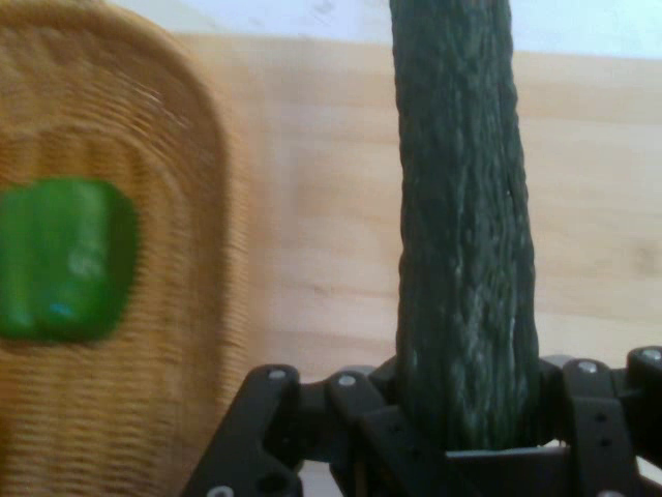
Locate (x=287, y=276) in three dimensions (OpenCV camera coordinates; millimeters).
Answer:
(-25, 17, 353)

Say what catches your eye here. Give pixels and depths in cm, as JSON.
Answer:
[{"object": "board", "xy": [310, 207], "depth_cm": 36.4}, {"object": "basket", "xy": [155, 207], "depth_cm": 36.0}, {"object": "cucumber", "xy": [462, 228], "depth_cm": 14.5}]

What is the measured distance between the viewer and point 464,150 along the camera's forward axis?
15.0cm

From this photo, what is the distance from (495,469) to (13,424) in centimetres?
29.6

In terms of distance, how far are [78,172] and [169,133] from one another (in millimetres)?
58

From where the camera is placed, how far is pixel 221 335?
27.2 cm

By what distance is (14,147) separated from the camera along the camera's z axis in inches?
14.70

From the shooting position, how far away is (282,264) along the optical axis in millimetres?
355

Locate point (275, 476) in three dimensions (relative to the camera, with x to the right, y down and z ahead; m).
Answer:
(-0.009, 0.038, 0.106)

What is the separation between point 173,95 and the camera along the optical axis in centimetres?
35.8

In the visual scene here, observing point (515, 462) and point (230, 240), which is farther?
point (230, 240)

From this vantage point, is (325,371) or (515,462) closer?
(515,462)

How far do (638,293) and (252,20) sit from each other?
0.921 feet

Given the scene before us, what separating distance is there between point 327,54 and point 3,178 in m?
0.206

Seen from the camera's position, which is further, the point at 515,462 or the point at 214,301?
the point at 214,301

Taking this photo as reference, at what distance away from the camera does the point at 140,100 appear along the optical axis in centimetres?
37.0

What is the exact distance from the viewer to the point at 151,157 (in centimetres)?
36.7

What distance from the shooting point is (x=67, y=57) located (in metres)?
0.372
